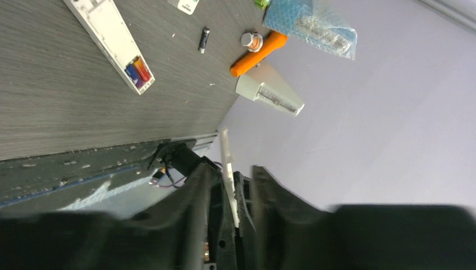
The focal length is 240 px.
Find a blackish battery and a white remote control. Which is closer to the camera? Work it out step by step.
Blackish battery: pixel (204, 39), depth: about 39.7 cm
White remote control: pixel (109, 39), depth: about 22.0 cm
Comparison: 22.0 < 39.7
Closer to the camera: white remote control
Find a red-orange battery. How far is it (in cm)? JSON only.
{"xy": [142, 70], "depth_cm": 28.9}
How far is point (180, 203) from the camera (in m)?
0.081
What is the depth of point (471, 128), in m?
0.742
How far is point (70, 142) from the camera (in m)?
0.293
